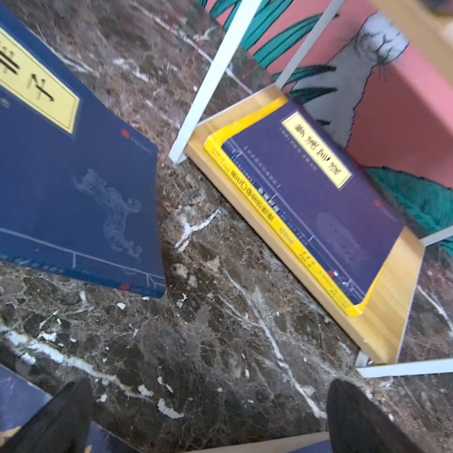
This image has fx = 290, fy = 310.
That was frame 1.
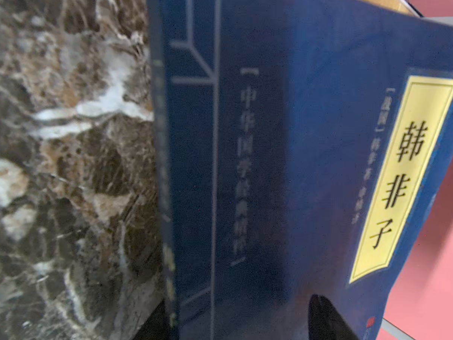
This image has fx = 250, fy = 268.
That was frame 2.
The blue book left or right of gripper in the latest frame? Right
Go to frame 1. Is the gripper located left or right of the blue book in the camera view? Right
